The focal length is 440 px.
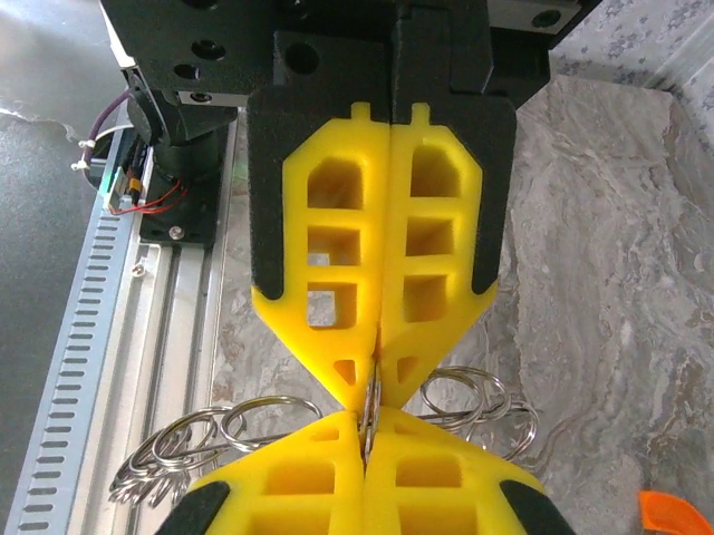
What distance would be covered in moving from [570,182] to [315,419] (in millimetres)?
460

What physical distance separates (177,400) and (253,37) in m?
0.350

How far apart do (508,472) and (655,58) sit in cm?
93.3

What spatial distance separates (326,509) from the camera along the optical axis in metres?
0.058

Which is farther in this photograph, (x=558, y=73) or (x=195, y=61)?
(x=558, y=73)

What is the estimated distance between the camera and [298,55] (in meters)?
0.080

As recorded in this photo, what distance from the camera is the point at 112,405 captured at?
14.02 inches

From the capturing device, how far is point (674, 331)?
0.512m

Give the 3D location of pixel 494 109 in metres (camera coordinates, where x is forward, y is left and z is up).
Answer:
(0.083, -0.026, 0.030)

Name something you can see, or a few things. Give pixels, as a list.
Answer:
- thin silver ring [372, 404]

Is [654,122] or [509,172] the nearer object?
[509,172]

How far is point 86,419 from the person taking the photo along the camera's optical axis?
1.142 ft

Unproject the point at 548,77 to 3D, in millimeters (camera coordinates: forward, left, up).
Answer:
(114, -50, 50)

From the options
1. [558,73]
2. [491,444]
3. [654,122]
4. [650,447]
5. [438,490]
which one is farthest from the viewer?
[558,73]

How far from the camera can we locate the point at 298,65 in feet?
0.269

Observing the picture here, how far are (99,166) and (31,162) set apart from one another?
6.1 centimetres

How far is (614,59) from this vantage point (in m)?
0.749

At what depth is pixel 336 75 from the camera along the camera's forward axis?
7.8cm
